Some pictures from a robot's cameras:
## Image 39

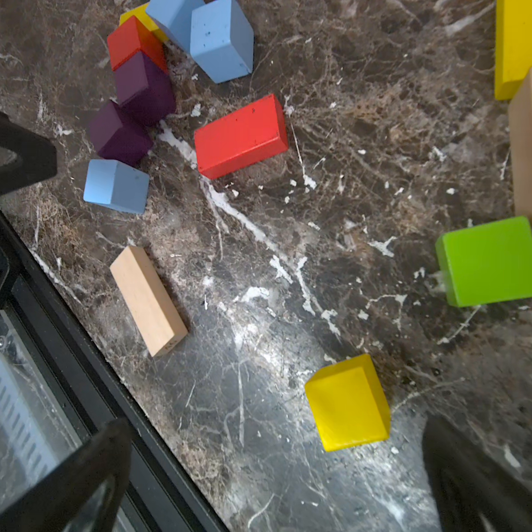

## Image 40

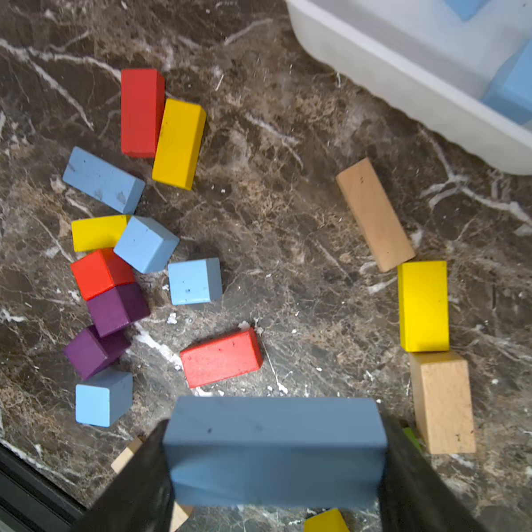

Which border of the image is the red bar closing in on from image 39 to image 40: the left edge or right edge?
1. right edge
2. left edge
2. left edge
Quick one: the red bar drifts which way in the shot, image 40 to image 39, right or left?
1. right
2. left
1. right
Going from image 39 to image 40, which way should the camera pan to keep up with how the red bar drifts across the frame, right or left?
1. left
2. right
1. left
